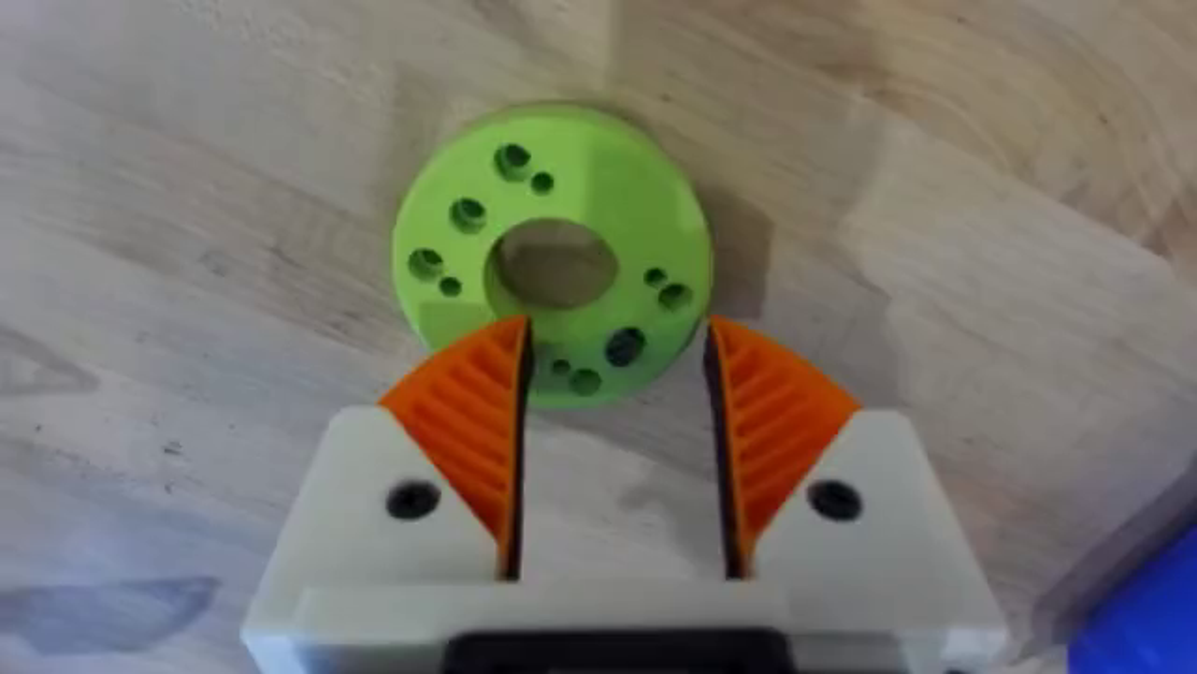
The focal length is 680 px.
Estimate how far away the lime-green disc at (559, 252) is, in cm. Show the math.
Physical span ≈ 8.6 cm
Opposite edges: (421, 173), (694, 329)
Span in pixels = sqrt((694 - 421)^2 + (329 - 173)^2) = 314 px
Distance = focal length * physical span / span in pixels = 680 * 8.6 / 314 = 18.6 cm
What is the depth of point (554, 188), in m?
0.177
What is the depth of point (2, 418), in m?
0.241
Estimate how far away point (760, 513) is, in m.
0.122
